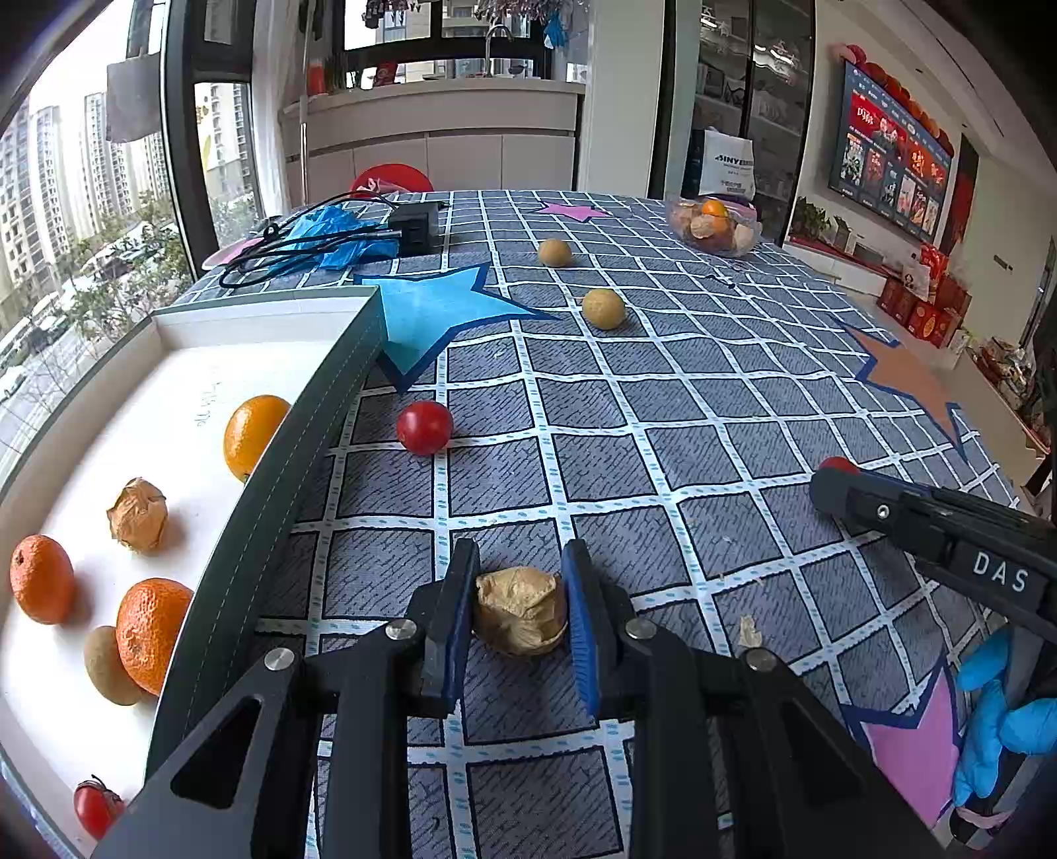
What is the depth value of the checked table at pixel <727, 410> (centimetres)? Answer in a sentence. The checked table at pixel <727, 410> sits 18.6 cm from the camera.
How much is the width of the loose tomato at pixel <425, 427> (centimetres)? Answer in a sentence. A grasp on the loose tomato at pixel <425, 427> requires a jaw opening of about 2.3 cm.
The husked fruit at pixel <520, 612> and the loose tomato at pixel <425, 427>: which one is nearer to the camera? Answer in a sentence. In the comparison between the husked fruit at pixel <520, 612> and the loose tomato at pixel <425, 427>, the closer to the camera is the husked fruit.
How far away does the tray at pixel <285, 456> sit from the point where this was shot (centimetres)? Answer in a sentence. From the lens, the tray at pixel <285, 456> is about 12.5 cm away.
